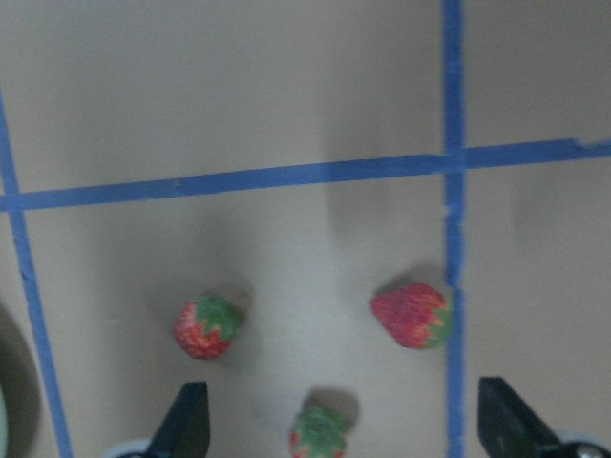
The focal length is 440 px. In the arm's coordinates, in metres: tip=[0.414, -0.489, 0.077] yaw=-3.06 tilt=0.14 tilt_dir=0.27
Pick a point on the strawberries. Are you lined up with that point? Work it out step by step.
Strawberries: pixel (207, 327)
Where the gripper would land: (351, 320)
Offset right in the picture ≈ -0.070 m
Offset up in the picture ≈ 0.003 m
Picture right, in the arm's axes = (cos(yaw), sin(yaw)) = (cos(-3.06), sin(-3.06)) = (-0.997, -0.082)
Picture up, in the arm's axes = (-sin(yaw), cos(yaw)) = (0.082, -0.997)
Move = offset right × picture right + offset up × picture up = -0.070 × (-0.997, -0.082) + 0.003 × (0.082, -0.997) = (0.070, 0.003) m
Goal = tip + move = (0.414, -0.489) + (0.070, 0.003) = (0.484, -0.486) m
Distance to move = √(0.070² + 0.003²) = 0.070 m
Lined up (within 0.02 m)? 0.070 ≥ 0.02, so no
